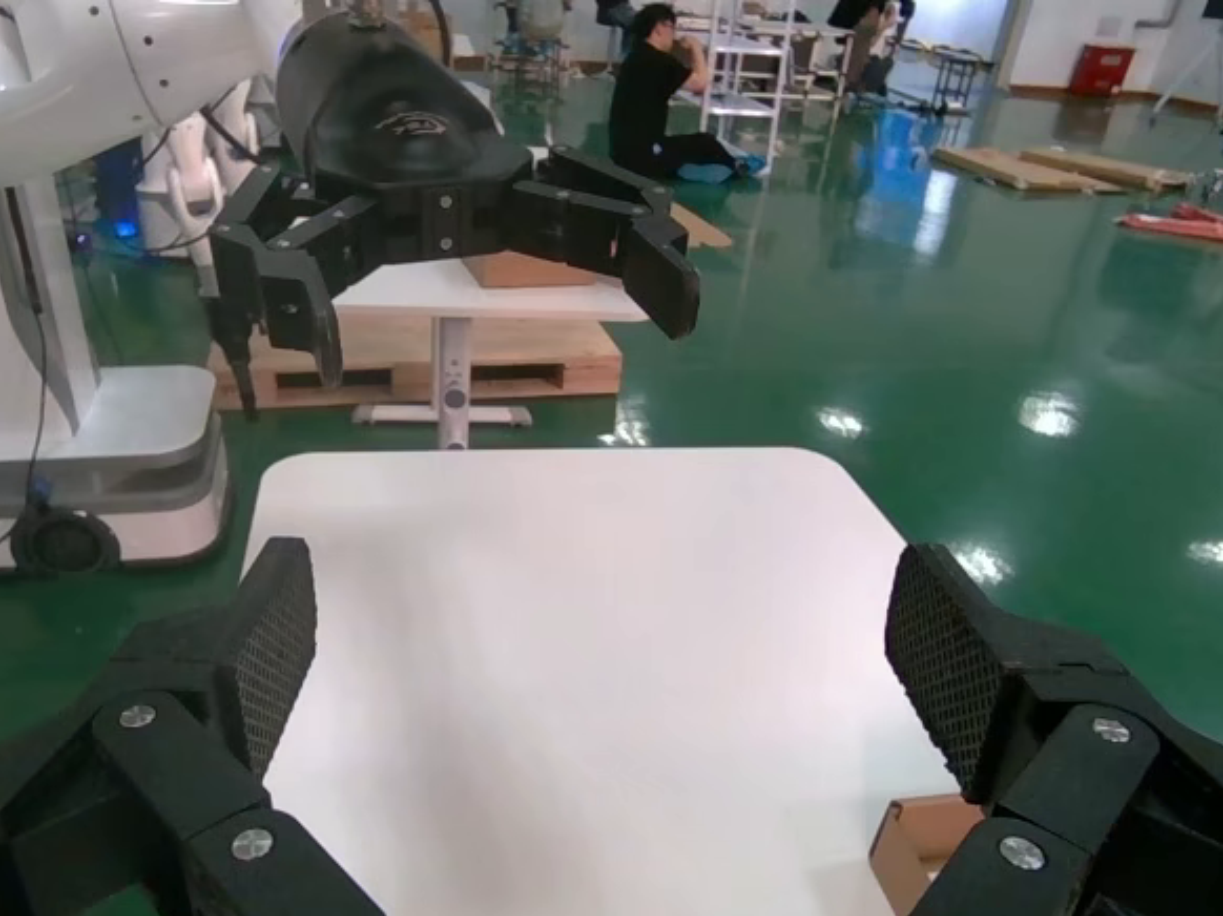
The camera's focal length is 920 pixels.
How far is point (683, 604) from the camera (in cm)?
74.5
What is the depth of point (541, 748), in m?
0.620
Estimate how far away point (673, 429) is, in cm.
271.3
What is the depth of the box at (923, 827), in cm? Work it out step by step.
Physical span: about 6.3 cm
Endpoints: (881, 883), (947, 796)
Span in the image = sqrt((947 - 881)^2 + (883 - 796)^2) = 109 px
Depth = focal length * physical span / span in the image = 920 * 6.3 / 109 = 53.2 cm
